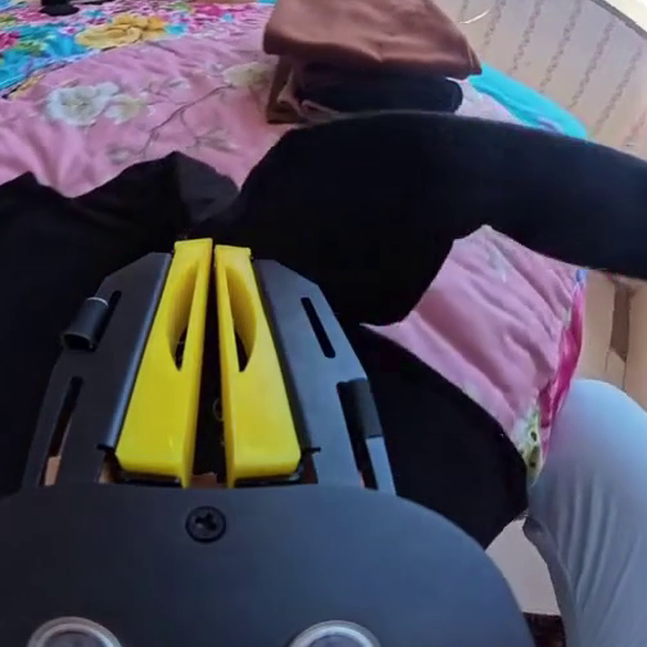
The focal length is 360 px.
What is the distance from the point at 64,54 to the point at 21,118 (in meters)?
0.281

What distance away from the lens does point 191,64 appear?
0.487m

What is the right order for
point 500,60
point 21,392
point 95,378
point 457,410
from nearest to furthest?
1. point 95,378
2. point 21,392
3. point 457,410
4. point 500,60

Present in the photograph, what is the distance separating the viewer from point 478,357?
35.9 cm

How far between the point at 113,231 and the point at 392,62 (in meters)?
0.424

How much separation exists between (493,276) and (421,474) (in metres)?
0.239

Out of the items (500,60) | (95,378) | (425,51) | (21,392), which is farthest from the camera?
(500,60)

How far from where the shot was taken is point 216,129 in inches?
16.49

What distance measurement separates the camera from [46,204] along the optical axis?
0.290 metres

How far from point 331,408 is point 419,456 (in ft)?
0.822

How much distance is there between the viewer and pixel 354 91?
1.463 feet

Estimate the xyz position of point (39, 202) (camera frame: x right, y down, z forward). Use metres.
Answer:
(-0.299, -0.120, 0.287)

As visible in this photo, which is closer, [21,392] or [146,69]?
[21,392]

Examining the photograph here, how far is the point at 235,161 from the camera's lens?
1.323 ft

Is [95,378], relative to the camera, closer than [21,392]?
Yes

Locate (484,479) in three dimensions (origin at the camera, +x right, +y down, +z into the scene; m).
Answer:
(0.151, 0.144, 0.313)

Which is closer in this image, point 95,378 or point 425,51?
point 95,378

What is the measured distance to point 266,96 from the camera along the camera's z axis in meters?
0.483

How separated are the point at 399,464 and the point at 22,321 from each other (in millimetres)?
345

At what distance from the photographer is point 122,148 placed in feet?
1.190

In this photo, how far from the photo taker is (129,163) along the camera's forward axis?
14.13 inches

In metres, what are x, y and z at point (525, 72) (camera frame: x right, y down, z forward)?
(0.887, -0.905, 1.136)

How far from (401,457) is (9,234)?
0.425m
